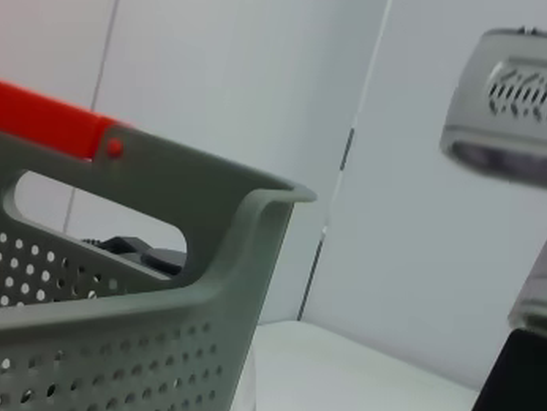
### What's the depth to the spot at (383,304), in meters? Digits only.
0.97

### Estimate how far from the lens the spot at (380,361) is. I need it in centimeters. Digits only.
94

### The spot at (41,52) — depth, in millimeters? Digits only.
603

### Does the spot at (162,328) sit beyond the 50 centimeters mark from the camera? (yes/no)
no

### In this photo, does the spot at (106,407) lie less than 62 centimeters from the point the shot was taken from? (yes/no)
yes

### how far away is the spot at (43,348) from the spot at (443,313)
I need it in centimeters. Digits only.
72

